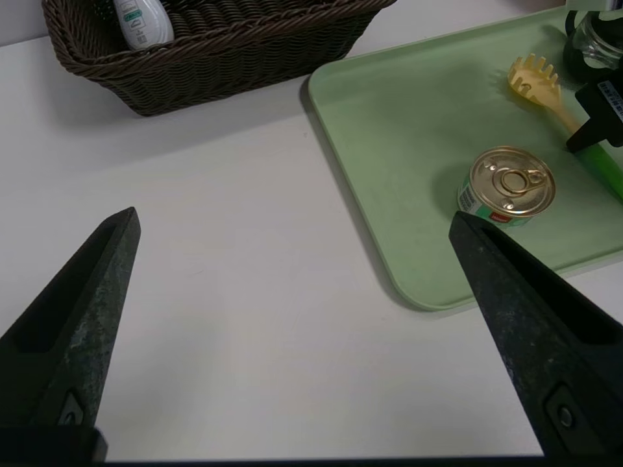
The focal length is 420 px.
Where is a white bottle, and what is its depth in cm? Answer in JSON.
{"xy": [152, 21], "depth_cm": 39.5}
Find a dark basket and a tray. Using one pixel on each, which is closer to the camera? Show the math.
Dark basket: pixel (250, 43), depth ≈ 33.9 cm
Tray: pixel (417, 106), depth ≈ 41.3 cm
Depths: 33.9 < 41.3
Closer to the camera: dark basket
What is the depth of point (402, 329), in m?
0.320
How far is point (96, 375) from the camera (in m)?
0.087
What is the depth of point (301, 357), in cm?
31.5
